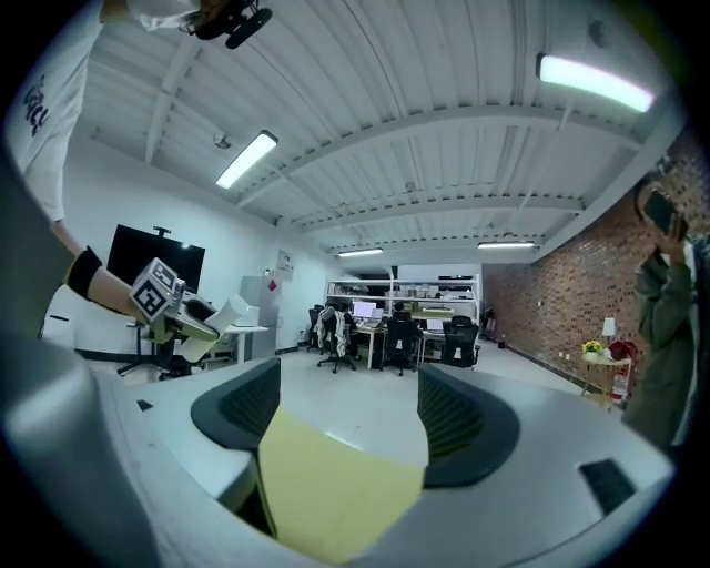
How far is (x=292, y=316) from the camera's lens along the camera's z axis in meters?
3.528

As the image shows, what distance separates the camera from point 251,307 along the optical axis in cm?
188.7

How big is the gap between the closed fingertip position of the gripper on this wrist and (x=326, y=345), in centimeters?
292.8

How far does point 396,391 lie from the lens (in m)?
2.029

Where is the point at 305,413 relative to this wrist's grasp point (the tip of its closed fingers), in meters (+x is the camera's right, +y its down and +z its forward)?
(-0.447, 1.293, 1.318)

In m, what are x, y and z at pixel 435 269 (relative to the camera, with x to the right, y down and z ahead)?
(3.092, -0.459, 5.685)

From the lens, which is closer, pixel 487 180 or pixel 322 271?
pixel 487 180

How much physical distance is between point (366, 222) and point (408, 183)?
1.019 metres

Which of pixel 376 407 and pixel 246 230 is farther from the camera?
pixel 246 230

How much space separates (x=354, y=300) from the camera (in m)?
4.258

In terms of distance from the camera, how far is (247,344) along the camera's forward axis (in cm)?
230.5

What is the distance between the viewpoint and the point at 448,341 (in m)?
2.176

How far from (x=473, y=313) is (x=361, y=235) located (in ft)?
10.218

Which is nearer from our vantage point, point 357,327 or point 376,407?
point 376,407

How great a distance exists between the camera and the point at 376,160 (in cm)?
173.1

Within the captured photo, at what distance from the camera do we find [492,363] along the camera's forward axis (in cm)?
276.9

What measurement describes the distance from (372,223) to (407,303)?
188.9 centimetres

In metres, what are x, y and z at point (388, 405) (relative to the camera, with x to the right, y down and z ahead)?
(0.452, 1.450, 1.674)

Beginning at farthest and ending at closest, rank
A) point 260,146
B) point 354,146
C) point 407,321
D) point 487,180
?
point 407,321 → point 487,180 → point 354,146 → point 260,146

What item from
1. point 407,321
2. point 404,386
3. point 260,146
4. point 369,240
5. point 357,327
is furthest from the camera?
point 369,240

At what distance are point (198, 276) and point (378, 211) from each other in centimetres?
286.3

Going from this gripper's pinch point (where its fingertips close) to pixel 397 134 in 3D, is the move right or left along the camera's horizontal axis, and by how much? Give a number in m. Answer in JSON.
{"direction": "right", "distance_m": 0.440}

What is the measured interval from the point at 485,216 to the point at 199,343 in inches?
141.91

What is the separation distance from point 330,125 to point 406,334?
3017 mm

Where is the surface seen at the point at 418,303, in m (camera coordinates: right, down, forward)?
(1.580, 0.502, 3.682)

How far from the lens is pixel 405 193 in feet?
7.334

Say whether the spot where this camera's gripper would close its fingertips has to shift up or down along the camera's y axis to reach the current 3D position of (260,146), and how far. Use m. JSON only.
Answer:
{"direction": "up", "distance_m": 1.276}
